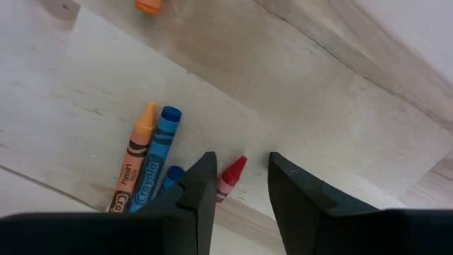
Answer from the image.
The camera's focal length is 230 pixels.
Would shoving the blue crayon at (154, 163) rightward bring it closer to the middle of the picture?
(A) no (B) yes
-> (B)
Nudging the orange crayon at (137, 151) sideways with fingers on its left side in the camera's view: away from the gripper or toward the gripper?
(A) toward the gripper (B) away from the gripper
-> (A)
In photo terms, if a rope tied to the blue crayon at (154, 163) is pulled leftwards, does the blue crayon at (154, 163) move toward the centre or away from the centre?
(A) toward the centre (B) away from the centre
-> (B)
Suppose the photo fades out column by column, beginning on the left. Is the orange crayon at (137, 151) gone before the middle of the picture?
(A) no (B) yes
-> (B)
